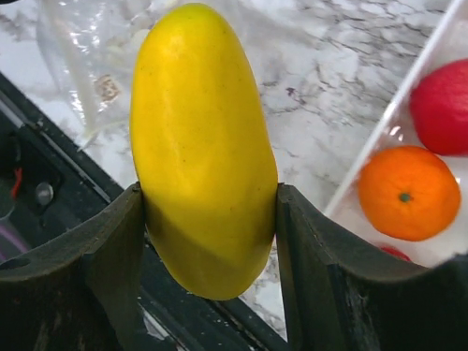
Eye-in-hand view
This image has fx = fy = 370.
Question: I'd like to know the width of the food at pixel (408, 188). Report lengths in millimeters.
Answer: 69 mm

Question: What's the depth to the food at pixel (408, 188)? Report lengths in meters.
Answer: 0.268 m

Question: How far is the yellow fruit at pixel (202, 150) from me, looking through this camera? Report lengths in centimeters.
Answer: 11.8 cm

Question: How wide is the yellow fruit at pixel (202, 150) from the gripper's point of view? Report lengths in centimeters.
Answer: 4.8 cm

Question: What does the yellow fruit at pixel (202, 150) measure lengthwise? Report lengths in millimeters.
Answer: 107 mm

